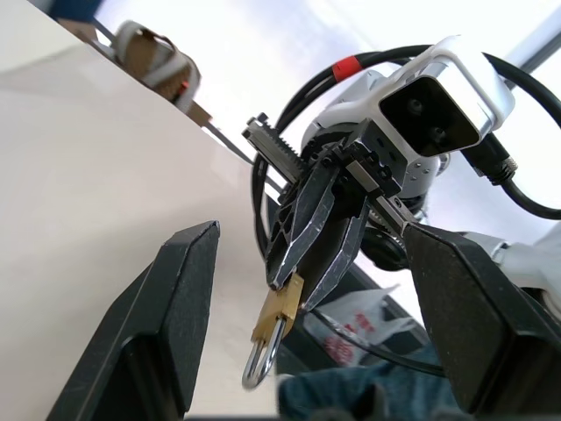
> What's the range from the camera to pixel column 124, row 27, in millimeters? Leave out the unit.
1144
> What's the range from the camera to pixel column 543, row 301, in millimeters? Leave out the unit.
272
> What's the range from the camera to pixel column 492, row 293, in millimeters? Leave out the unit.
66
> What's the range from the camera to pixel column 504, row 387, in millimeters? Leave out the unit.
64
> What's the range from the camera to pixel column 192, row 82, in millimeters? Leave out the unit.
1232
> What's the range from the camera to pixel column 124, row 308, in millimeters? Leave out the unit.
65
